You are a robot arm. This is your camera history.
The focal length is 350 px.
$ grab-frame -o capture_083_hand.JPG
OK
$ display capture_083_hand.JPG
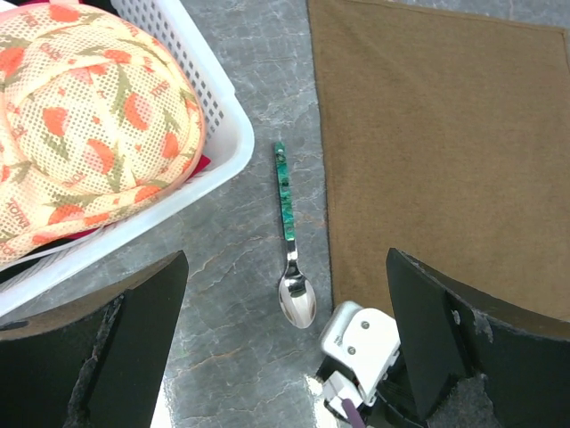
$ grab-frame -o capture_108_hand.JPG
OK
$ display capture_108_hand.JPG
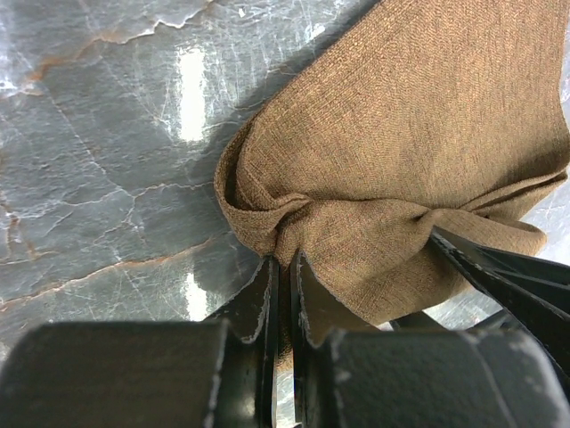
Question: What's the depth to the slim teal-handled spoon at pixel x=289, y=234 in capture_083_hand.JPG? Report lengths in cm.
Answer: 39.9 centimeters

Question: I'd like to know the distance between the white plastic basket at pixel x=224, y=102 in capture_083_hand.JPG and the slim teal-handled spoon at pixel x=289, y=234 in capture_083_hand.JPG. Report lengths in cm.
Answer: 16.3 centimeters

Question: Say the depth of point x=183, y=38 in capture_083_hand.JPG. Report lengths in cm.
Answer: 30.1 centimeters

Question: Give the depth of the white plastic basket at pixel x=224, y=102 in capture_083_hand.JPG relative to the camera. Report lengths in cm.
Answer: 30.3 centimeters

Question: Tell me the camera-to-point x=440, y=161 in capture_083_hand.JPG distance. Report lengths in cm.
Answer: 48.6 centimeters

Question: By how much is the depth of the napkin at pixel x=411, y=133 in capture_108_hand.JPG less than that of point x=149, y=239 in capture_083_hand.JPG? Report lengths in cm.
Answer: 20.2 centimeters

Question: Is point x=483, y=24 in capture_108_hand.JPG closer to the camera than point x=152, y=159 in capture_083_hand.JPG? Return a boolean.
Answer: True

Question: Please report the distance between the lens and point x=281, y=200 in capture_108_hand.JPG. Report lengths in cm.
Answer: 13.6 centimeters

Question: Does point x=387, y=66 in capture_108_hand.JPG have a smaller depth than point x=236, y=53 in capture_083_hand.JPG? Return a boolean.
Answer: True

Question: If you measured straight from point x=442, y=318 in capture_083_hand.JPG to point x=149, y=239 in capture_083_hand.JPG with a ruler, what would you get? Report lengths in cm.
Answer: 33.2 centimeters

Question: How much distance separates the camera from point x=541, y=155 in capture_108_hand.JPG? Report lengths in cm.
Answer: 23.8 centimeters

